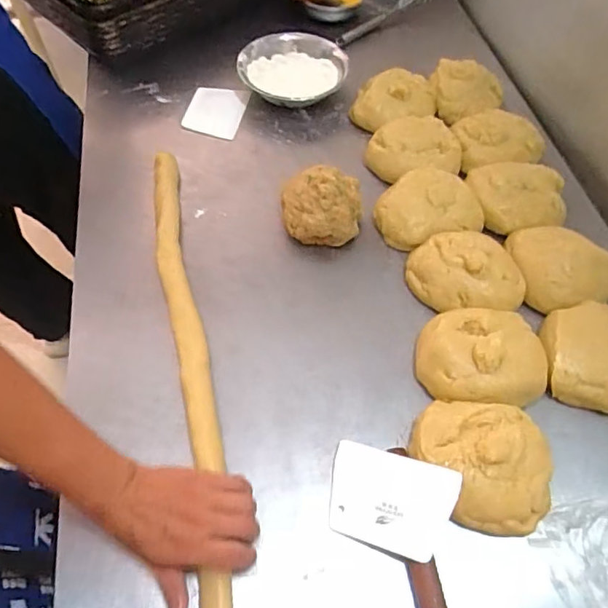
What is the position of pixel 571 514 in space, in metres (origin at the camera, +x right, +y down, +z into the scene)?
(0.283, 0.222, 0.544)

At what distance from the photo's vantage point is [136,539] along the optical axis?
1.516ft

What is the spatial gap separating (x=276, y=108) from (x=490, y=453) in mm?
643

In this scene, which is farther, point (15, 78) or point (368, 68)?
point (368, 68)

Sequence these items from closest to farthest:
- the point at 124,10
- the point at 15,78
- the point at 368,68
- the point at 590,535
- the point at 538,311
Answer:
1. the point at 590,535
2. the point at 538,311
3. the point at 15,78
4. the point at 124,10
5. the point at 368,68

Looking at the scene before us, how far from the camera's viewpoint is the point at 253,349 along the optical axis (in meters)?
0.650

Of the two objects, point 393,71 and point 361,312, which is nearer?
point 361,312

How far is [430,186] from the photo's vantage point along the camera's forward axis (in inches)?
28.42

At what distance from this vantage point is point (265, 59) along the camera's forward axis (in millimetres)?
929

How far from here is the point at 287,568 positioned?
0.528 m

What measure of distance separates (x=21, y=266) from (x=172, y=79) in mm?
519

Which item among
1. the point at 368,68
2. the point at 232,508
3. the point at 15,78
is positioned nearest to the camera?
the point at 232,508

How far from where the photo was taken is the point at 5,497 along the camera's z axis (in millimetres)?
563

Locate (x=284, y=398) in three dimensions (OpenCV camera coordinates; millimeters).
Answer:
(-24, 114, 615)

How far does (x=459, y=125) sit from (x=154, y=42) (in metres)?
0.563

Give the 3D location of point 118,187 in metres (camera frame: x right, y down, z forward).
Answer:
(-0.357, -0.224, 0.982)

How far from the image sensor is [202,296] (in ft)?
2.235

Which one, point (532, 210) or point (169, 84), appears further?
point (169, 84)

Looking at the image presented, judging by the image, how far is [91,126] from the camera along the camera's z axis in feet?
3.118

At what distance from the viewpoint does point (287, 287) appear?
705 millimetres

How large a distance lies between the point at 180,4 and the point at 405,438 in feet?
2.743

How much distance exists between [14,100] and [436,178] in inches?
25.89

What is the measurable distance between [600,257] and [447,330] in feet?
0.825
